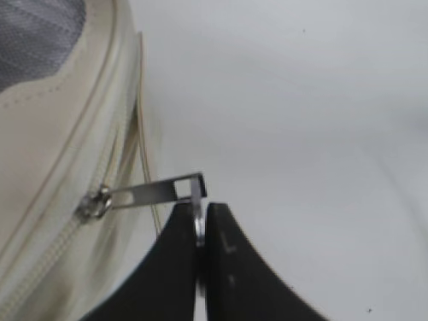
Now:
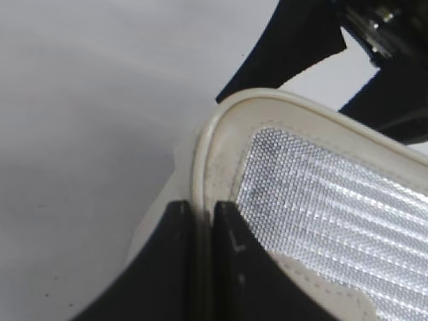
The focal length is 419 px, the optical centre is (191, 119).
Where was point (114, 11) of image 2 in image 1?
out of view
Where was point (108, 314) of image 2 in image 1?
on the gripper
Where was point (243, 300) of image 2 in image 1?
on the gripper
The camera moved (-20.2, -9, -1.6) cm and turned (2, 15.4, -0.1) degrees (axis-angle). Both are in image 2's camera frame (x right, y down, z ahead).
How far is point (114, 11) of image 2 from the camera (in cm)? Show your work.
Match in image 1: out of view, so can't triangulate
Estimated depth ≈ 32.7 cm
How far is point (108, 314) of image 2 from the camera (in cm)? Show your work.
Match in image 1: it moves with the camera, so can't triangulate
Estimated depth ≈ 6.7 cm
